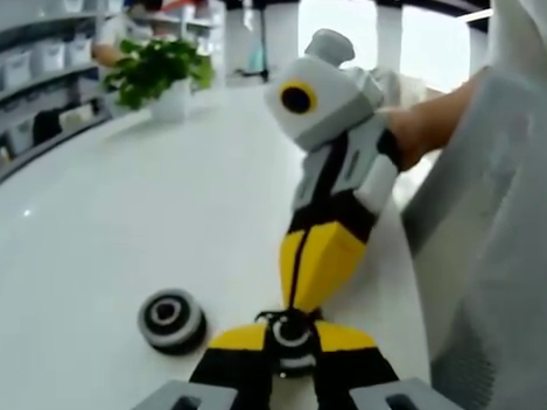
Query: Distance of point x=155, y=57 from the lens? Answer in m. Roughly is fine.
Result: 0.56
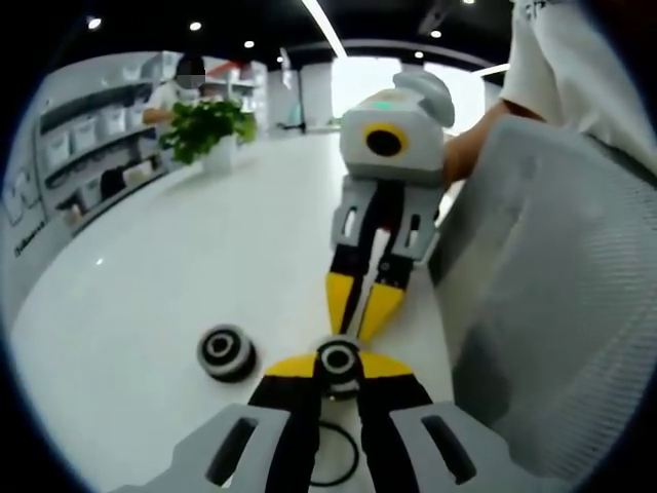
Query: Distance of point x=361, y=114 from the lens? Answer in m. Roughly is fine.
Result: 0.11
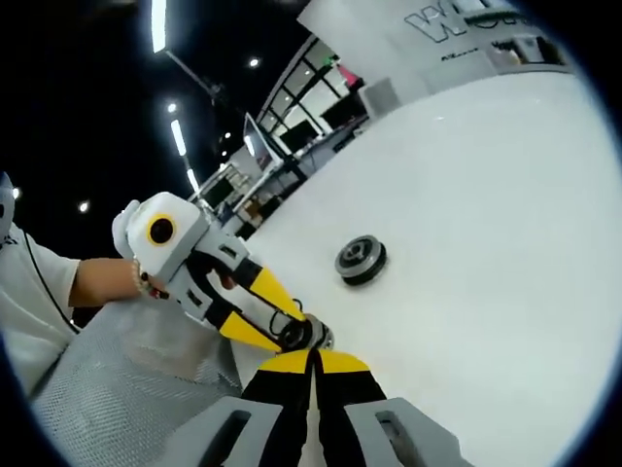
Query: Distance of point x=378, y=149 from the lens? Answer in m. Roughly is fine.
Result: 0.43
